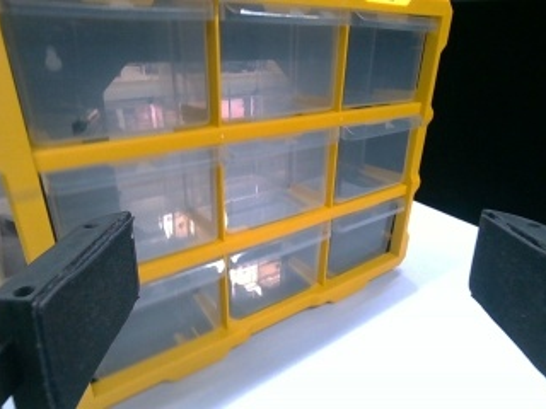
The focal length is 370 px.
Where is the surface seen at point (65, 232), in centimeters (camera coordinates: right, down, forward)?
(-13.2, 1.8, 23.0)

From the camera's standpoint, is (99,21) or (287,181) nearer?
(99,21)

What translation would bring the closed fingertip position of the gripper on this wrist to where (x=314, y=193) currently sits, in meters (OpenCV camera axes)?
(0.033, -0.017, 0.247)

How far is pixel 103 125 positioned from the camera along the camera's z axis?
0.223 meters

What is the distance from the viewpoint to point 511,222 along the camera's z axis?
0.286 ft

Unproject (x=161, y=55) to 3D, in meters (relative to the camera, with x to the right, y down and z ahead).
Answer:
(-0.070, -0.094, 0.229)

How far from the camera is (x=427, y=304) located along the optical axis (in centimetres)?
42.4

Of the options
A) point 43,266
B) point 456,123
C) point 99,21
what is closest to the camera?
point 43,266

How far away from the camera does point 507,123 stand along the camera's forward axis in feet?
3.639

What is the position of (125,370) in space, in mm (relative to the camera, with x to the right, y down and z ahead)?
(-119, 134, 293)

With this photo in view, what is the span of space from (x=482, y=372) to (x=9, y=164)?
40.1cm

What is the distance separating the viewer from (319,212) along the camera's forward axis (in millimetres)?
364

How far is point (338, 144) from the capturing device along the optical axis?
13.68 inches

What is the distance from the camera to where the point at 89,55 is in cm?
20.5

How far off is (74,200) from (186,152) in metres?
0.078

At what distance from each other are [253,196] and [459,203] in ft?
3.810

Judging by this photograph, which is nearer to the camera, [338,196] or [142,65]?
[142,65]

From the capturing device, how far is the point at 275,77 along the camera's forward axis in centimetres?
28.6

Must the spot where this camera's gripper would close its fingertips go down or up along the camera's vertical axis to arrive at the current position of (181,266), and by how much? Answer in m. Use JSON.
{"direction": "down", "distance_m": 0.042}

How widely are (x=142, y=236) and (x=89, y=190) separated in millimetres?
54

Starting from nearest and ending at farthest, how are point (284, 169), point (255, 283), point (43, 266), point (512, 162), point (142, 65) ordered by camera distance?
point (43, 266), point (142, 65), point (284, 169), point (255, 283), point (512, 162)

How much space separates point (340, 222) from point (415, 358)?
0.481 feet

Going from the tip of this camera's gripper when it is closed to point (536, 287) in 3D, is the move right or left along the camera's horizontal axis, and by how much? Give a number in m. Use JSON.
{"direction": "right", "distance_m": 0.048}

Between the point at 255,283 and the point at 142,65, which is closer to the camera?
the point at 142,65

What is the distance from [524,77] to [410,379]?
1.061 meters

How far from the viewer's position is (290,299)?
38.8cm

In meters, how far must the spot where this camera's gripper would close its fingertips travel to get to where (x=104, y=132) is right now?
0.166
